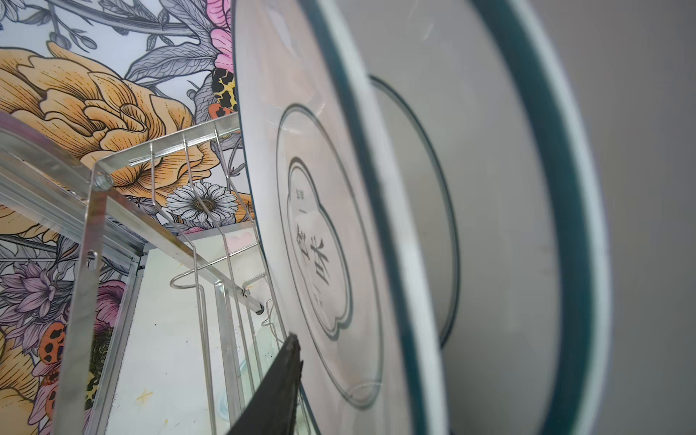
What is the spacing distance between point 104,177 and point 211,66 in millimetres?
209

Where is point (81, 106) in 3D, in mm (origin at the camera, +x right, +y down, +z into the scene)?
(-332, -124, 314)

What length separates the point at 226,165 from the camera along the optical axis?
430mm

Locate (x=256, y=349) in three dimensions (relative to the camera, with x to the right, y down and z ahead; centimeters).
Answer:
(-13.6, 21.3, 39.9)

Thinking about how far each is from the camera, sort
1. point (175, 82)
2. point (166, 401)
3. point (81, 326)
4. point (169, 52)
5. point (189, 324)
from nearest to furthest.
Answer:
point (81, 326) → point (169, 52) → point (175, 82) → point (166, 401) → point (189, 324)

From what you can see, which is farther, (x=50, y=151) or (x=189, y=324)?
(x=189, y=324)

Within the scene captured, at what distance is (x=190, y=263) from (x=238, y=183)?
0.798 feet

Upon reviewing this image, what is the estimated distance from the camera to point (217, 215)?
52.6cm

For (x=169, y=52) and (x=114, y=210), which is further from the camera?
(x=169, y=52)

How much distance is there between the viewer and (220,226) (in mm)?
557

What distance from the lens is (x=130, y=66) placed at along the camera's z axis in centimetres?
29.2

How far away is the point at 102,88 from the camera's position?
0.998 ft

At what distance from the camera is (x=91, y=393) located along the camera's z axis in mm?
413

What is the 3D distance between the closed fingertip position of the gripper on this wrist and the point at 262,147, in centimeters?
9.6

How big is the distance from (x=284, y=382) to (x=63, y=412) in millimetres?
125

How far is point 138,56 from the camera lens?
0.286 meters

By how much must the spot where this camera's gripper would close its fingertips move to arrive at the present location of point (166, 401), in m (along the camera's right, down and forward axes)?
(-0.260, 0.221, 0.277)

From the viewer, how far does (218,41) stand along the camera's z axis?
0.291 meters

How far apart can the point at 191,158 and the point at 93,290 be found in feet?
1.055

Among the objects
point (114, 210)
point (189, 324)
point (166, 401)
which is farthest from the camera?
point (189, 324)

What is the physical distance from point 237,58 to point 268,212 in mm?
82

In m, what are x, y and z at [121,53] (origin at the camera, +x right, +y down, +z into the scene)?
(-0.250, -0.168, 0.281)

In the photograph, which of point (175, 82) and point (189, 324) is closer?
point (175, 82)

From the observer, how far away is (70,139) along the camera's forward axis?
0.343 meters

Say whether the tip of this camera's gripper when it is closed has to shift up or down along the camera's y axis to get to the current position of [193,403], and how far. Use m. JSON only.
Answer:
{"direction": "down", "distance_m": 0.222}

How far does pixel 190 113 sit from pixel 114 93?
0.083 meters

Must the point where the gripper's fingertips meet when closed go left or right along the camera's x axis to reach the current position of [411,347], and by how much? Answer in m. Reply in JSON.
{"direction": "right", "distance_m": 0.016}
